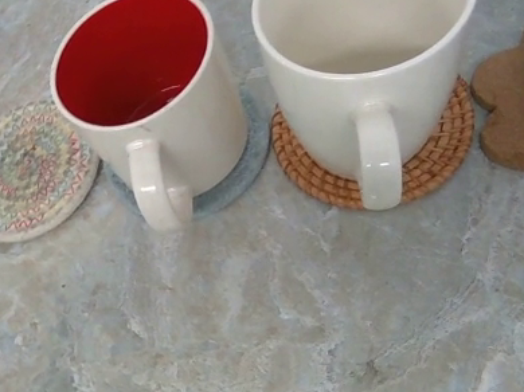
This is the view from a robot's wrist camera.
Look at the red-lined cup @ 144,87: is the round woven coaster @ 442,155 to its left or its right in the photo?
right
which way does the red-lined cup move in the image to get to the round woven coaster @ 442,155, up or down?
down
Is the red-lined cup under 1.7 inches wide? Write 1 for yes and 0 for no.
0
